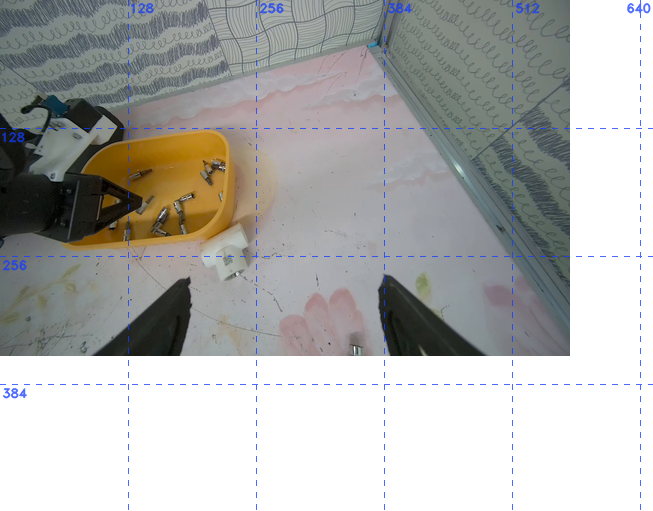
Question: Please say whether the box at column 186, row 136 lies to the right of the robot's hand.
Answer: nope

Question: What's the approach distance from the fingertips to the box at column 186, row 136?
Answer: Estimated 25.8 centimeters.

